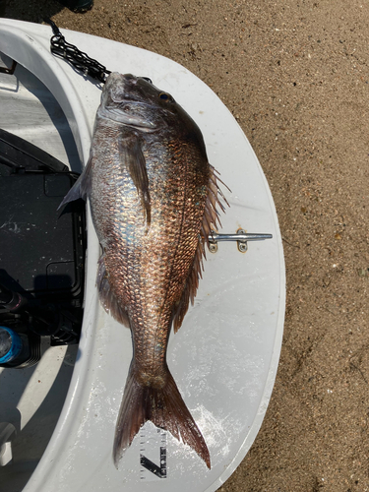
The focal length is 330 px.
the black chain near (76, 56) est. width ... 3.2 cm.
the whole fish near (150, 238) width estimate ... 19.7 cm.
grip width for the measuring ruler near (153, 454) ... 4.3 cm.
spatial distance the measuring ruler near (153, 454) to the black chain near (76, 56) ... 75.6 cm.
